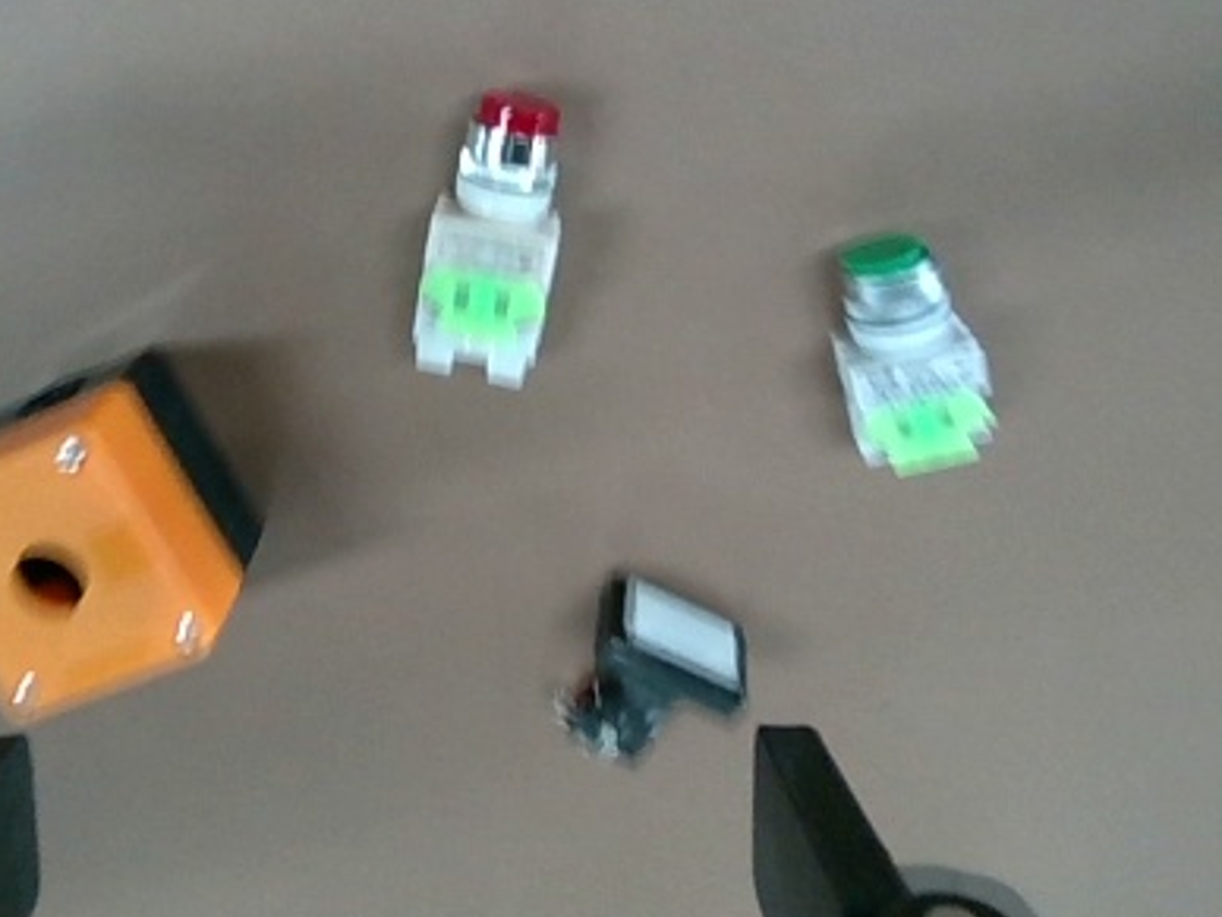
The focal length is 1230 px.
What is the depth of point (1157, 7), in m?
0.34
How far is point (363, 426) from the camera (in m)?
0.40
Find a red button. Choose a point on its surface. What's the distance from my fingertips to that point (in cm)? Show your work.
Where the fingertips would meet: at (402, 759), depth ≈ 16.4 cm
Red button: at (492, 237), depth ≈ 34.6 cm
Forward = object depth − fingertip depth = 34.6 − 16.4 = 18.2 cm
Right of the fingertips ≈ 1.4 cm
Down from the fingertips ≈ -7.9 cm
Distance = √(forward² + right² + down²) = √(18.2² + 1.4² + (-7.9)²) = 19.9 cm
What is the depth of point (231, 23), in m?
0.35
